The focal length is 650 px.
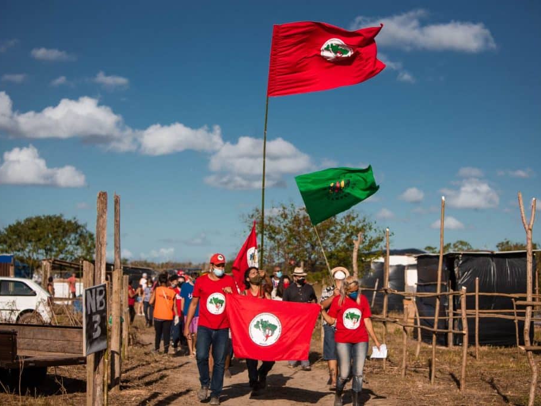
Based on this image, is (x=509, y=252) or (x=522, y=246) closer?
(x=509, y=252)

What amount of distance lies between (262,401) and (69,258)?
49843 millimetres

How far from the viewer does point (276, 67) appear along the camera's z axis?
1263 cm

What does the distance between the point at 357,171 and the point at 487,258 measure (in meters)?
8.72

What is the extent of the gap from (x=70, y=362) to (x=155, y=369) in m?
3.97

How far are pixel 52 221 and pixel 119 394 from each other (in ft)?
173

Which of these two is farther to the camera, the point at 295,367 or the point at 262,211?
the point at 295,367

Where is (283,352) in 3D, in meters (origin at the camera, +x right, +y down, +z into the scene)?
(0.20, 2.22, 9.67)

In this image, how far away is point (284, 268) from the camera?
1208 inches

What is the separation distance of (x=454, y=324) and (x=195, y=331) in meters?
7.88

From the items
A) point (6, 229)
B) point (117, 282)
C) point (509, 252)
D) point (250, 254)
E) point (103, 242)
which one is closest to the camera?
point (103, 242)

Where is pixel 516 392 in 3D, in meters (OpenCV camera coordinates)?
(4.12, 3.17, 10.81)

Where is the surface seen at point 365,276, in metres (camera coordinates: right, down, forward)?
(5.35, 4.11, 36.48)

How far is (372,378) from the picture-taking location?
12800 mm

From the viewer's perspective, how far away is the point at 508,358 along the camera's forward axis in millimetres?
15900

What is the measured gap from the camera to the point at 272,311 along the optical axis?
32.0ft

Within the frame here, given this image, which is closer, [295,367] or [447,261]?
[295,367]

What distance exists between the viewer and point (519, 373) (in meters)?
13.1

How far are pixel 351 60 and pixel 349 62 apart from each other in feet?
0.19

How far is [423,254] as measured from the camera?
68.3 feet

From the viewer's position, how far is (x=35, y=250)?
58.3 metres

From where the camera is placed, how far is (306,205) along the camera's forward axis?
1228 cm

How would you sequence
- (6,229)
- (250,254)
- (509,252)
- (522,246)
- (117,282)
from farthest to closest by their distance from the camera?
(6,229), (522,246), (509,252), (250,254), (117,282)
